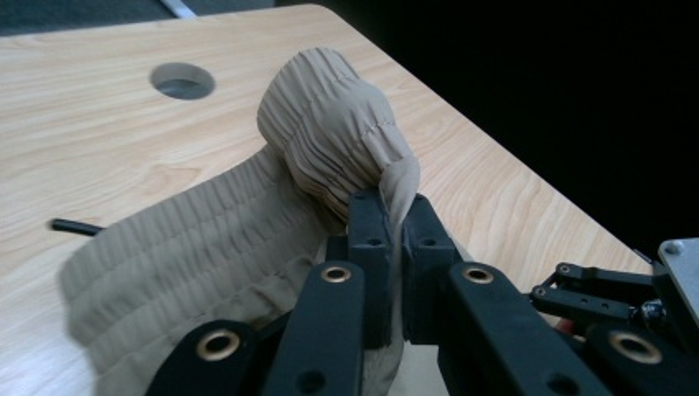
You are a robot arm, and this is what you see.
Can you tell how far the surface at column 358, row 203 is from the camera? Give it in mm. ~101 millimeters
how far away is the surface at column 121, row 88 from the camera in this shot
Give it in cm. ~27 centimeters
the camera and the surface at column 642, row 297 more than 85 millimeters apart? Yes
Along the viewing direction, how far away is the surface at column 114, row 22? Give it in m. ~1.32 meters
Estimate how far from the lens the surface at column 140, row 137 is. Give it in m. ~0.25 meters
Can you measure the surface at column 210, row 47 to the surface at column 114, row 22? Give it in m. ~1.34 meters
